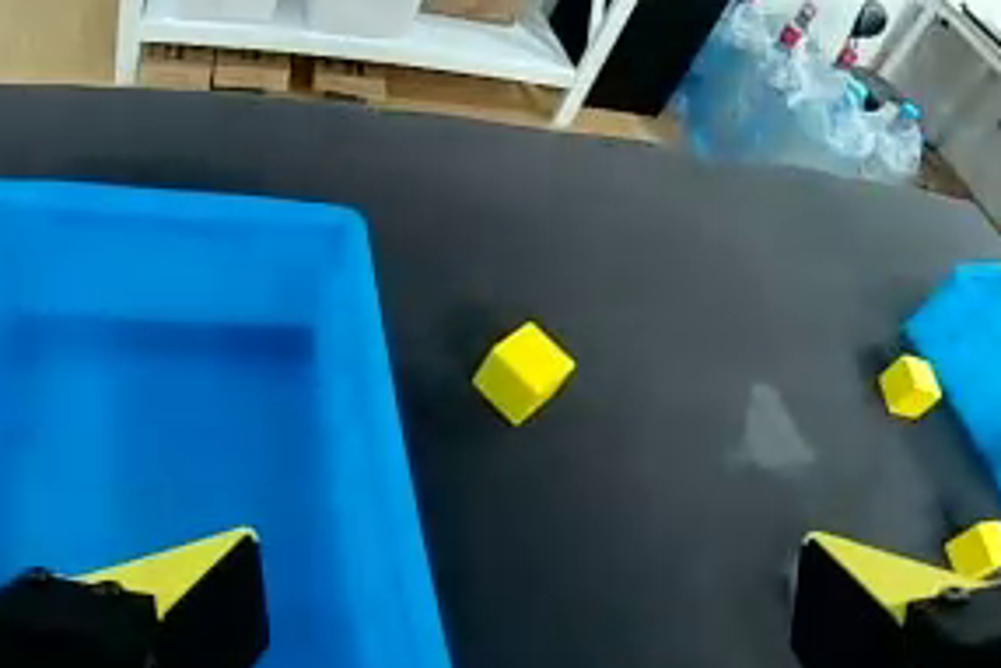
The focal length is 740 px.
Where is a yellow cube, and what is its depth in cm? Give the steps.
Pixel: (530, 365)
Edge pixels: (491, 403), (556, 339)
Span in pixels = sqrt((556 - 491)^2 + (403 - 339)^2) = 91 px
Real span: about 4.2 cm
Depth = focal length * real span / span in pixels = 740 * 4.2 / 91 = 34.2 cm
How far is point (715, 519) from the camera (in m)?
0.348
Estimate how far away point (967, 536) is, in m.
0.383
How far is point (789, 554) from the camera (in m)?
0.350
